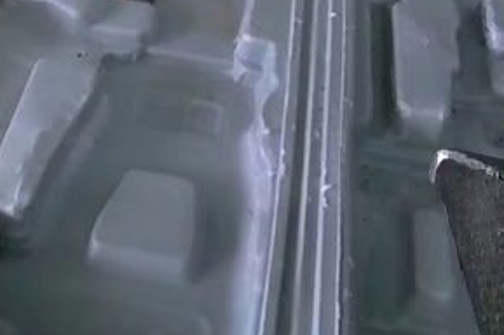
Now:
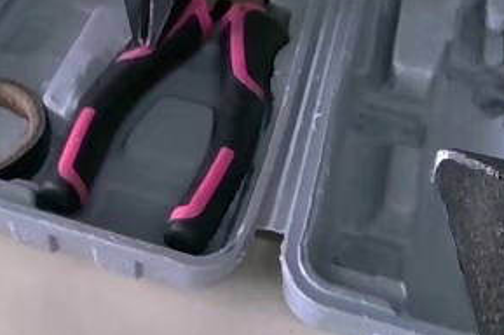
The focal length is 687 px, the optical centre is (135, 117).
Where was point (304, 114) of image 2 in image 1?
[308, 186]
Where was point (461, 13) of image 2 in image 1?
[458, 33]
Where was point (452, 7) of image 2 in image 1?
[450, 29]
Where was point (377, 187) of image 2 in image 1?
[404, 269]
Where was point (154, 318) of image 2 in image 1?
out of view
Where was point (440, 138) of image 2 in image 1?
hidden
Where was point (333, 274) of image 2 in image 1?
out of view
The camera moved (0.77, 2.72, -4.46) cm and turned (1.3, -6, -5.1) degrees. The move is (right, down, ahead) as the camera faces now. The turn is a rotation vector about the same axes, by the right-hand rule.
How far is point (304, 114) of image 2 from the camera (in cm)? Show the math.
In image 1: (308, 186)
Lens distortion: small
With the camera's turn undone = (308, 186) rotated by (-1.3, 6, 5.1) degrees = (380, 223)
Parallax in y = 223 - 114 = 109 px
Pixels from centre = 223 - 117 = 106 px
Depth = (focal length × move down - pixels from centre × move ahead) / parallax = (687 × 2.72 - 106 × (-4.46)) / 109 = (1868.64 - (-472.76)) / 109 = 2341.4 / 109 = 21.5 cm
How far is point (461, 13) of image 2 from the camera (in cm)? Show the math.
In image 1: (458, 33)
Lens distortion: small
With the camera's turn undone = (458, 33) rotated by (-1.3, 6, 5.1) degrees = (556, 78)
Parallax in x = 556 - 461 = 95 px
Pixels from centre = 556 - 135 = 421 px
Depth = (focal length × move right - pixels from centre × move ahead) / parallax = (687 × 0.77 - 421 × (-4.46)) / 95 = (528.99 - (-1877.66)) / 95 = 2406.65 / 95 = 25.3 cm
